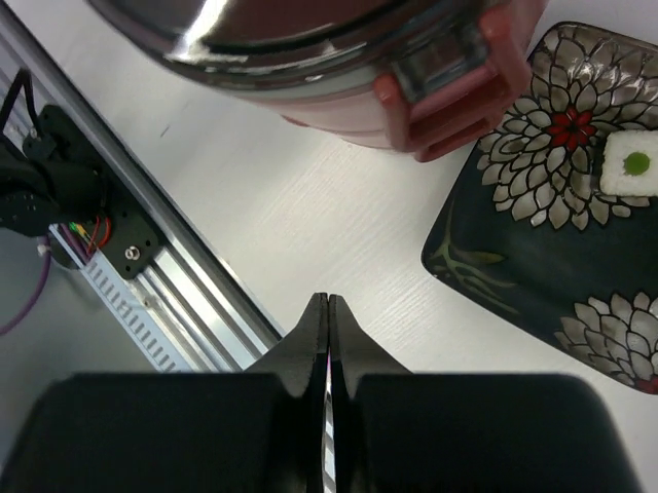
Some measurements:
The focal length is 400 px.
Along the viewing direction, how far away is pixel <533, 385>? (in centimeters) Round it. Write numbers in words. Answer: Three centimetres.
How far back from the lens is pixel <249, 81>? (in centimeters) Round it. Write numbers in words. Answer: Ten centimetres.
Work out how far pixel <119, 128> is from the camera's viewpoint. (in centimeters) Round it. Write numbers in words. Answer: Forty-one centimetres.
Where along the depth axis is pixel <578, 14>, counting from the camera? (in centimeters) Round it. Write numbers in words. Answer: Twenty-seven centimetres.
is the camera less than 40 centimetres away from pixel <386, 190> Answer: Yes.
how far away is pixel <228, 197> from the camera in this shot
(in centimeters) Round it. Write numbers in words. Answer: Thirty-eight centimetres.
Let me know the depth of pixel <478, 248>. (in centimeters) Round it. Write numbers in words. Answer: Thirty centimetres.
Say how far pixel <386, 190> is from pixel <119, 128>. (in centimeters) Round it. Write numbers in words. Answer: Twenty-eight centimetres.
